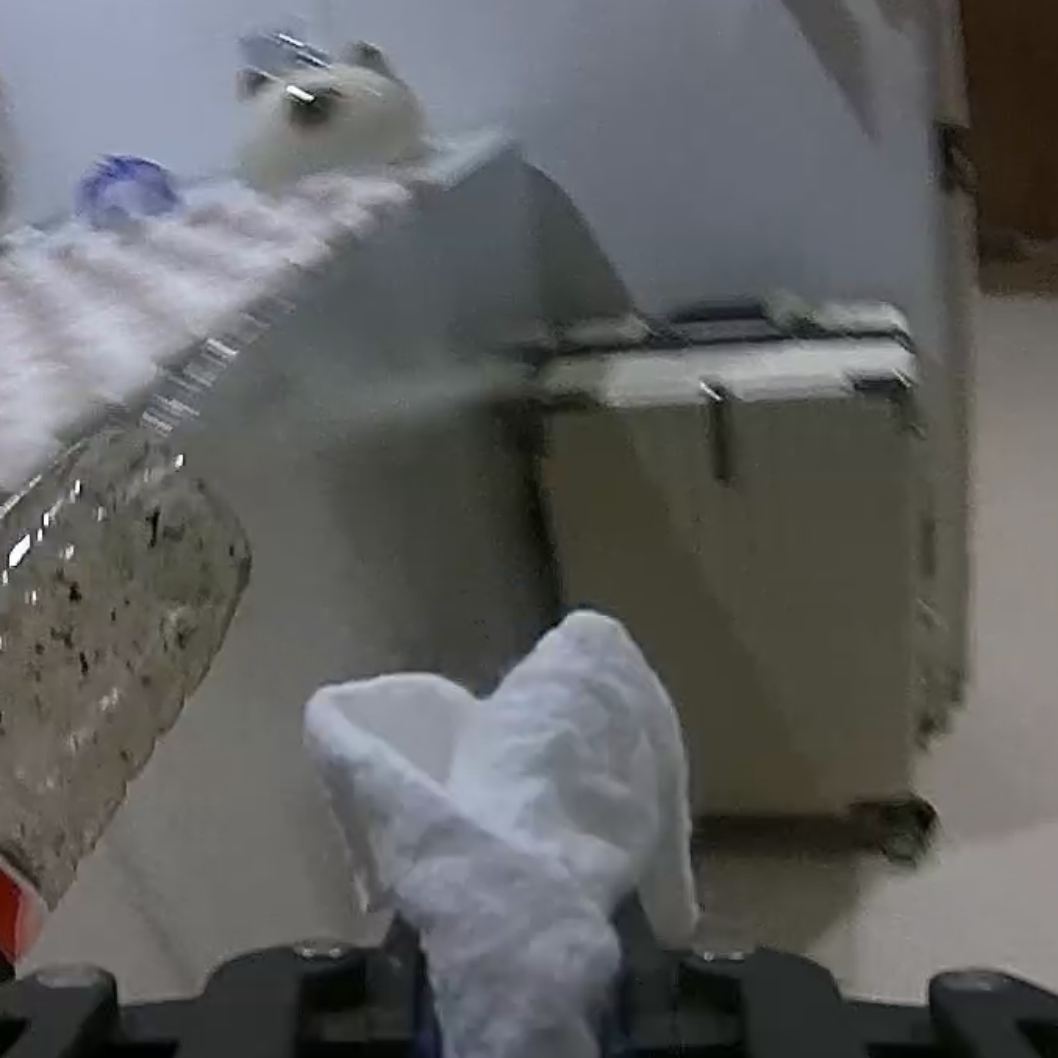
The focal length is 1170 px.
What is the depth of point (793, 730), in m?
1.156
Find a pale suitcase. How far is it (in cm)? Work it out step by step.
Pixel: (735, 497)
Endpoints: (563, 597), (920, 577)
Size in the image = sqrt((920 - 563)^2 + (597 - 577)^2) = 358 px
True size: about 34.2 cm
Distance = focal length * true size / size in the image = 1170 * 34.2 / 358 = 111.8 cm
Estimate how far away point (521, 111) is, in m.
1.114
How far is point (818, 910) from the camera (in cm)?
116.4
